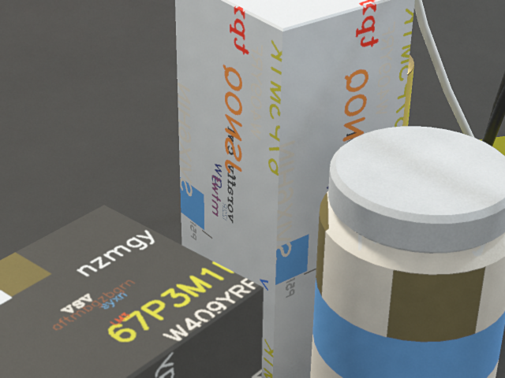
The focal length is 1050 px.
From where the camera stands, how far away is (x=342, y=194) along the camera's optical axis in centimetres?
35.3

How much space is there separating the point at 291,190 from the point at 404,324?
8.3 centimetres

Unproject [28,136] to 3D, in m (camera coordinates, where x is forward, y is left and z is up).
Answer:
(0.699, 0.149, 0.035)

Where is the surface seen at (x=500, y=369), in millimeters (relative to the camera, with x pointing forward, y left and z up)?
(503, -119, -87)

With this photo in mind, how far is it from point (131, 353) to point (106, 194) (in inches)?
15.06

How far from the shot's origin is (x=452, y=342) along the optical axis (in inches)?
14.21

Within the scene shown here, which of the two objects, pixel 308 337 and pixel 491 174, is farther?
pixel 308 337

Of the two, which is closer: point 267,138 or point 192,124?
point 267,138

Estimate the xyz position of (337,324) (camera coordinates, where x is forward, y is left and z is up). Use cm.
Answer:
(37.4, -3.0, -4.9)

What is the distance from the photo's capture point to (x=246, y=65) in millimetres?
401

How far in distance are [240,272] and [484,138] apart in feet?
0.68

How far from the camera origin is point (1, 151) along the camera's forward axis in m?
0.68

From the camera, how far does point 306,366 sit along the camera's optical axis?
1.549 feet

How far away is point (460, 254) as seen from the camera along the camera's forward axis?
34.7cm

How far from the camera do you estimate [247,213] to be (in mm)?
434

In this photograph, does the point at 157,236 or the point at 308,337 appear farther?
the point at 308,337

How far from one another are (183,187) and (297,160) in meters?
0.08

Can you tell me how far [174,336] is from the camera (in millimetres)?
266

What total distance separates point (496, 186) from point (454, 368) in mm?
66

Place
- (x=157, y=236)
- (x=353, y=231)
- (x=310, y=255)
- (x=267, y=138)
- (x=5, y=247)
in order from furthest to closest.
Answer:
(x=5, y=247) → (x=310, y=255) → (x=267, y=138) → (x=353, y=231) → (x=157, y=236)

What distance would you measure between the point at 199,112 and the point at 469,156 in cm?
12.3

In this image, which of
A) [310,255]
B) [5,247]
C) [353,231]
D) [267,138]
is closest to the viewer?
[353,231]

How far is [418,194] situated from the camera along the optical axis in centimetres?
34.9
